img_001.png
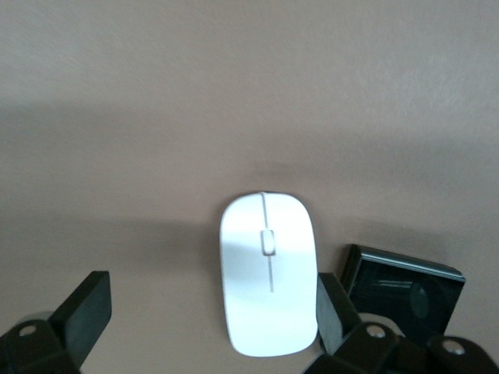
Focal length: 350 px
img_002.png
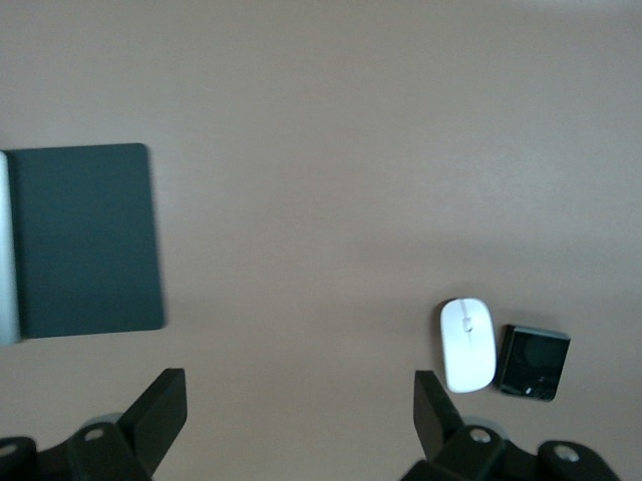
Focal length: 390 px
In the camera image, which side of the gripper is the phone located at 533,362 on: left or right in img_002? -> Right
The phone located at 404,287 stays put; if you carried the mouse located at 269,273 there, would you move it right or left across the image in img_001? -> Right
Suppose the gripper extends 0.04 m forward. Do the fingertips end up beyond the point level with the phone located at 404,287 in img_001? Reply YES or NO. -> NO
